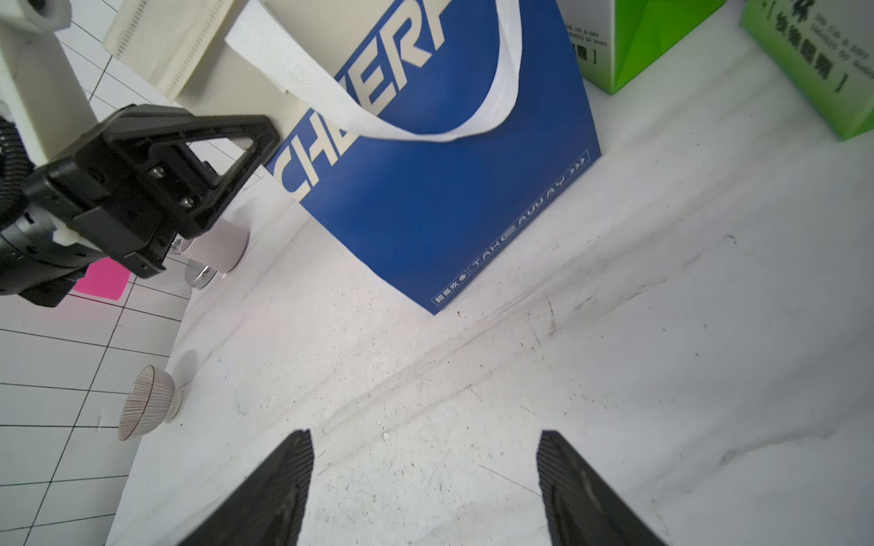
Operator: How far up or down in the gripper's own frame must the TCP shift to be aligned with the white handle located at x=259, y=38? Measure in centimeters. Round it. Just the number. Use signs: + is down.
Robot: -12
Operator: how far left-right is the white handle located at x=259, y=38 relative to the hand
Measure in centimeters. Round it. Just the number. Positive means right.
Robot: -8
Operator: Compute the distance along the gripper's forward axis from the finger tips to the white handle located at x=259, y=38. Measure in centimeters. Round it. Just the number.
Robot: 12
